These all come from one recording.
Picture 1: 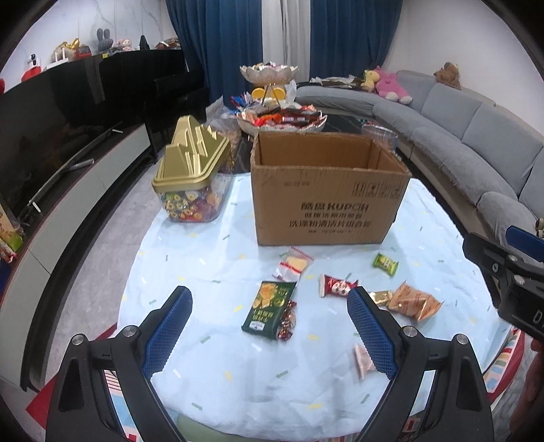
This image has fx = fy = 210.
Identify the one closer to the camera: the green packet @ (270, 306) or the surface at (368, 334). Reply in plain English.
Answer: Between the green packet @ (270, 306) and the surface at (368, 334), the lens is nearest to the surface at (368, 334).
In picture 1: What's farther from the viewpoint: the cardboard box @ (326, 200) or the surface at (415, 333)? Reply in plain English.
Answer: Of the two, the cardboard box @ (326, 200) and the surface at (415, 333), the farther is the cardboard box @ (326, 200).
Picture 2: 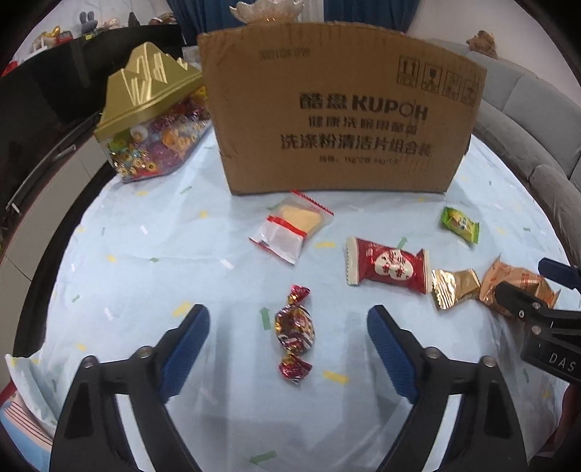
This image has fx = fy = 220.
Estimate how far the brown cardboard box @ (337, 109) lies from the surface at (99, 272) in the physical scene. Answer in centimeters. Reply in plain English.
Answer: The distance from the surface at (99, 272) to the brown cardboard box @ (337, 109) is 25.8 cm.
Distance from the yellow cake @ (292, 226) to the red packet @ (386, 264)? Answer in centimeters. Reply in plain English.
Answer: The yellow cake @ (292, 226) lies at a distance from the red packet @ (386, 264) of about 7.4 cm.
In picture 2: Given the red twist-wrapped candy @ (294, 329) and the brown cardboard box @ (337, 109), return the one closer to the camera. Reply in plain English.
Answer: Of the red twist-wrapped candy @ (294, 329) and the brown cardboard box @ (337, 109), the lower depth value goes to the red twist-wrapped candy.
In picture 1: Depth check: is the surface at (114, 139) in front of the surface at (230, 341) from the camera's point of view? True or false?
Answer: false
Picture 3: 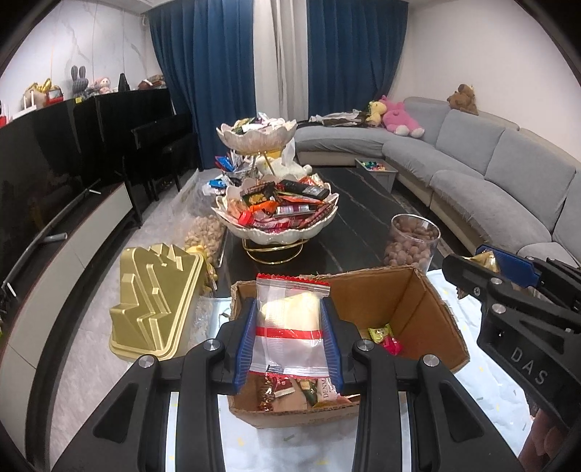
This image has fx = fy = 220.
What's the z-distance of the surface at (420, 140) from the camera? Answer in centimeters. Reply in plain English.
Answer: In camera coordinates, the surface at (420, 140) has a depth of 170.9 cm.
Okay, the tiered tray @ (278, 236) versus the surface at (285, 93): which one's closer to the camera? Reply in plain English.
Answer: Depth-wise, of the tiered tray @ (278, 236) and the surface at (285, 93), the nearer is the tiered tray @ (278, 236).
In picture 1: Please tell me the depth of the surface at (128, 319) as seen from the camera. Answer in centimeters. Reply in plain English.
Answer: Along the camera's viewing axis, the surface at (128, 319) is 25.8 cm out.
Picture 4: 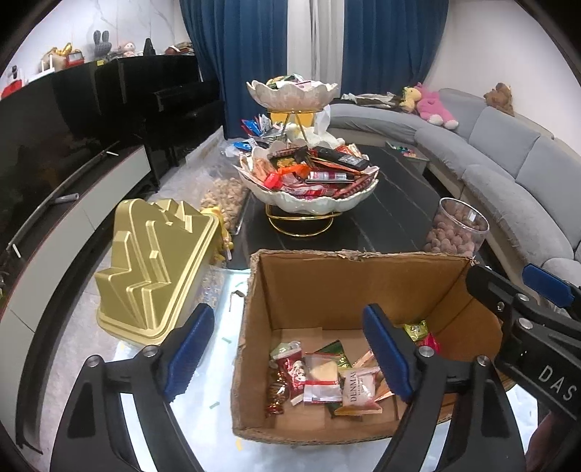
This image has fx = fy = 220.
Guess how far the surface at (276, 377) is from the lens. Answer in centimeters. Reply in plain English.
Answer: The distance between the lens and the surface at (276, 377) is 23.3 cm.
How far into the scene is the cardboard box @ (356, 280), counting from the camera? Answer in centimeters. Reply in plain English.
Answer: The z-distance from the camera to the cardboard box @ (356, 280) is 20.7 cm.
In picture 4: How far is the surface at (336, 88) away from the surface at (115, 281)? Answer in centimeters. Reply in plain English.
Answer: The distance of the surface at (336, 88) from the surface at (115, 281) is about 48.8 cm.
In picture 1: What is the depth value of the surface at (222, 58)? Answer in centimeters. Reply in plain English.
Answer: Looking through the camera, the surface at (222, 58) is about 181.9 cm away.
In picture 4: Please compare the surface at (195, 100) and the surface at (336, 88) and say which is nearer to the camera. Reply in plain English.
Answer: Of the surface at (195, 100) and the surface at (336, 88), the camera is closer to the surface at (336, 88).
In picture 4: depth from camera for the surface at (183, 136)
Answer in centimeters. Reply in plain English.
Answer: The surface at (183, 136) appears at a camera distance of 156.0 cm.
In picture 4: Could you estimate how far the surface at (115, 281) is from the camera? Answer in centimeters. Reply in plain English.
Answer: As far as I can tell, the surface at (115, 281) is 16.2 cm from the camera.
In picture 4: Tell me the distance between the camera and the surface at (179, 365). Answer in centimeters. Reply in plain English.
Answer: The distance between the lens and the surface at (179, 365) is 6.8 cm.
